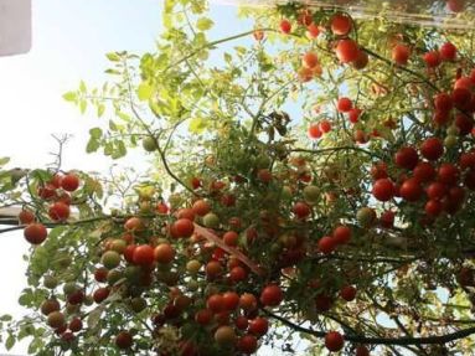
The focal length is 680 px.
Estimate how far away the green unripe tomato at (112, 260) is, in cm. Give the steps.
Opposite edges: (100, 259), (121, 259)
Physical size ~ 3.7 cm
Apparent size = 121 - 100 = 21 px
Depth = focal length * physical size / apparent size = 680 * 3.7 / 21 = 119.8 cm
